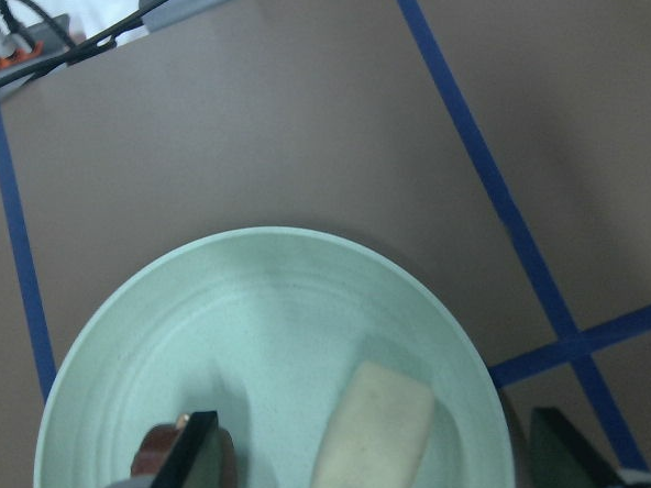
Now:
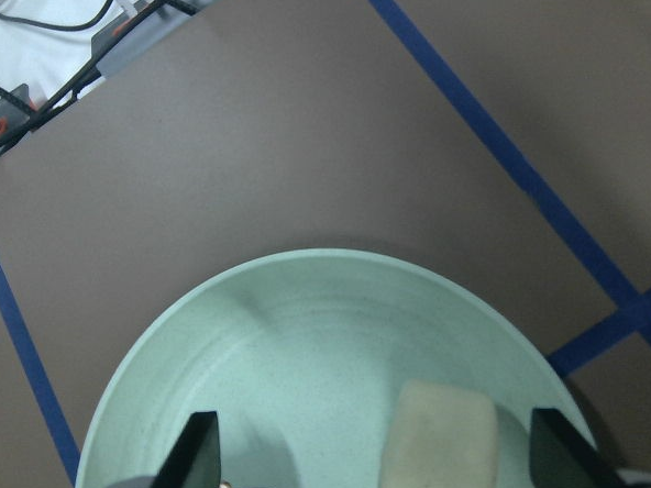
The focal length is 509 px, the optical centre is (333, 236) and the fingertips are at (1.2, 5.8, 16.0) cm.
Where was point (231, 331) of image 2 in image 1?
[218, 286]
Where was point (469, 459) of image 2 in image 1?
[403, 435]
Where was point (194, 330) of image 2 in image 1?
[185, 277]
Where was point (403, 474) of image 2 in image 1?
[344, 435]
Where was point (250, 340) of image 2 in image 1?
[233, 297]
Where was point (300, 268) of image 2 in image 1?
[292, 244]
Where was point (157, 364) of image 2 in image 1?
[146, 301]
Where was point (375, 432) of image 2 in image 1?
[327, 402]
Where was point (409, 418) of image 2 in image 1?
[359, 391]
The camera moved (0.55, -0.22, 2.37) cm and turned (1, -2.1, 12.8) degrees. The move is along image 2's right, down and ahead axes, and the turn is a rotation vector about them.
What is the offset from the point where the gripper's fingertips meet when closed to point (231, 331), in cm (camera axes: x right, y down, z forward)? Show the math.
Same point in image 1: (218, 286)
Lens distortion: small
Without the rotation = (218, 286) rotated by (-1, 2.1, -12.8) degrees = (252, 317)
Parallax in x = 252 − 231 = 21 px
Pixels from centre = 252 − 333 = -81 px
Depth = (focal length × move right − pixels from centre × move ahead) / parallax = (509 × 0.55 − (-81) × 2.37) / 21 = (279.95 − (-191.97)) / 21 = 471.92 / 21 = 22.5 cm
Right of the camera = (x − centre x) × depth / focal length = (231 − 333) × 22.5 / 509 = -4.5 cm
Down from the camera = (y − centre y) × depth / focal length = (331 − 236) × 22.5 / 509 = 4.2 cm
From the fingertips = (right, down, depth) − fingertips = (-4.5, 4.2, 22.5) − (1.2, 5.8, 16.0) = (-5.7, -1.6, 6.5) cm
If I closed now, would that point be between the fingertips? no
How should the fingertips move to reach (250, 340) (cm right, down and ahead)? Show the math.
Same point in image 1: (233, 297)
Lens distortion: small
Without the rotation = (233, 297) rotated by (-1, 2.1, -12.8) degrees = (269, 324)
Parallax in x = 269 − 250 = 19 px
Pixels from centre = 269 − 333 = -64 px
Depth = (focal length × move right − pixels from centre × move ahead) / parallax = (509 × 0.55 − (-64) × 2.37) / 19 = (279.95 − (-151.68)) / 19 = 431.63 / 19 = 22.7 cm
Right of the camera = (x − centre x) × depth / focal length = (250 − 333) × 22.7 / 509 = -3.7 cm
Down from the camera = (y − centre y) × depth / focal length = (340 − 236) × 22.7 / 509 = 4.6 cm
From the fingertips = (right, down, depth) − fingertips = (-3.7, 4.6, 22.7) − (1.2, 5.8, 16.0) = (-4.9, -1.2, 6.7) cm
If I closed now, would that point be between the fingertips? no
